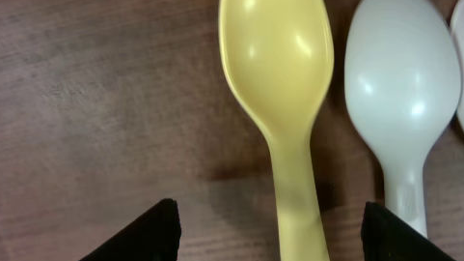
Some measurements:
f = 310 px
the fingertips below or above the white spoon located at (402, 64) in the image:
below
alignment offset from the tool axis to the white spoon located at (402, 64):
0.04 m right, 0.04 m up
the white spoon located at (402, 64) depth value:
0.09 m
